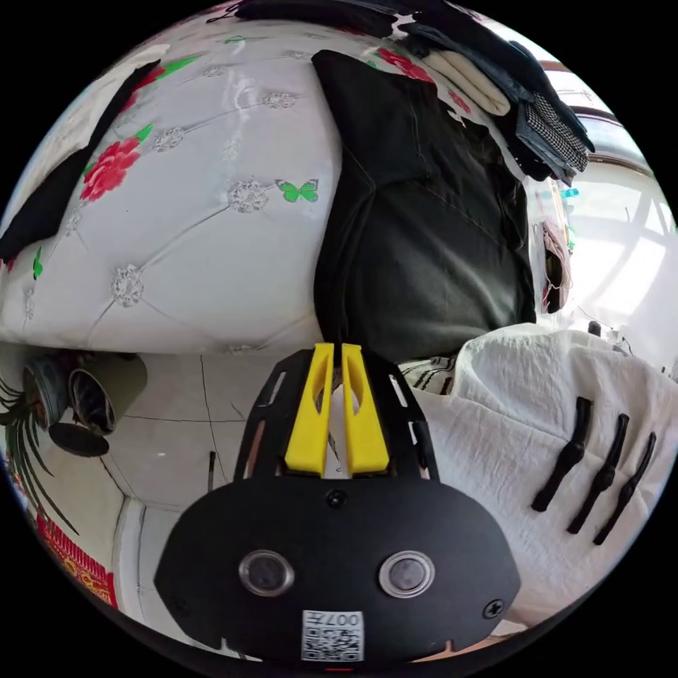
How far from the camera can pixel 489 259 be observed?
250 mm

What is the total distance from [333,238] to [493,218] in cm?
31.1

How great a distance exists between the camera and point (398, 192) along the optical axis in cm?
17.1

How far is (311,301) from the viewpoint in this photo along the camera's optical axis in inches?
6.74

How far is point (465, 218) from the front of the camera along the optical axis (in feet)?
0.710

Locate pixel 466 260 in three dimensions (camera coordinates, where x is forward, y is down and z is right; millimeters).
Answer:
(227, -115, 173)

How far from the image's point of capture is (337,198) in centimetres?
15.3

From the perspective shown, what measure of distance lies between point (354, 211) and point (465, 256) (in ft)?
0.570

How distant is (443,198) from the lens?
0.639ft

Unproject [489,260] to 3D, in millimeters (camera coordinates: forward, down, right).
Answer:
(251, -137, 240)

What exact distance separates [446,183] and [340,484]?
1.076 feet

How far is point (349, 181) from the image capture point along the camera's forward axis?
151mm

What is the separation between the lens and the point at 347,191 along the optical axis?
15.3 centimetres

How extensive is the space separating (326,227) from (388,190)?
0.083 meters

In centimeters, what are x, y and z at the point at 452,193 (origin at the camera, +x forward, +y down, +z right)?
(19.9, -20.8, 15.3)

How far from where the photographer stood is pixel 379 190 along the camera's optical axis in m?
0.162

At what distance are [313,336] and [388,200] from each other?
159 mm
